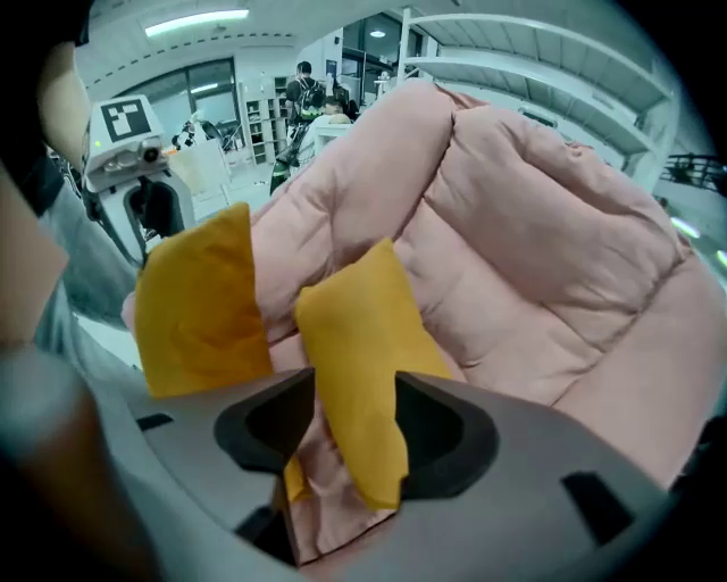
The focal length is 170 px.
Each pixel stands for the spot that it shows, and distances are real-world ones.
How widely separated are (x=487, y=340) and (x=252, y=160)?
3.734 meters

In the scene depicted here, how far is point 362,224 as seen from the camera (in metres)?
0.268

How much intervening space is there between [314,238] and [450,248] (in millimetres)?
214

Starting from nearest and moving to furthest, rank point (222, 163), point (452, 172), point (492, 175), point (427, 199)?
point (492, 175), point (452, 172), point (427, 199), point (222, 163)

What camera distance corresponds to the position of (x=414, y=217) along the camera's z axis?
0.272 m

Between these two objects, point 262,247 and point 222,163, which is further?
point 222,163

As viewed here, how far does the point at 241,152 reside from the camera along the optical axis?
2.163 m

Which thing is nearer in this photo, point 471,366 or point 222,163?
point 471,366

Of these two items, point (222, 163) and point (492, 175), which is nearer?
point (492, 175)

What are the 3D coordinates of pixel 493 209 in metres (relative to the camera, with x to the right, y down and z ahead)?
(0.181, -0.104, 0.177)

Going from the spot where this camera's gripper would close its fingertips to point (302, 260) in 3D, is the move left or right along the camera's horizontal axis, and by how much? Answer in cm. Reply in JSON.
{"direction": "left", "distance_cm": 7.7}

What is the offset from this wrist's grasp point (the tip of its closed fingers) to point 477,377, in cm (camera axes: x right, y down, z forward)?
(18.5, 7.6, 9.6)

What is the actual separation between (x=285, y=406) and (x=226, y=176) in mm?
1848

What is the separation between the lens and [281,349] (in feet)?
0.939

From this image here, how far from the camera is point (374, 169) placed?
22.7 centimetres

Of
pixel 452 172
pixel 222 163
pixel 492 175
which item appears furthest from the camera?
pixel 222 163

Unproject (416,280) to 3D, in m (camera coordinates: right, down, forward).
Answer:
(0.099, -0.015, 0.268)

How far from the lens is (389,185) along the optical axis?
23.9 cm

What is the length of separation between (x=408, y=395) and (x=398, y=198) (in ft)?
0.884

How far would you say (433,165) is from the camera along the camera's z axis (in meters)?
0.230

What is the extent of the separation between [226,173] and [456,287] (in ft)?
5.957

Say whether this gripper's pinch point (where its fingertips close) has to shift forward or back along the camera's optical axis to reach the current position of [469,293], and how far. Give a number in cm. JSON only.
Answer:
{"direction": "forward", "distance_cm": 11.6}

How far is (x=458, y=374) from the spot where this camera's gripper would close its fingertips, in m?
0.226

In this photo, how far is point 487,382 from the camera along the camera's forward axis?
18.9cm

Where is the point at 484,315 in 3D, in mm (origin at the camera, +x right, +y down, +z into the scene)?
(181, 37, 206)

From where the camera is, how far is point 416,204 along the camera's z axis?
10.51 inches

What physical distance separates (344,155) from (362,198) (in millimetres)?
74
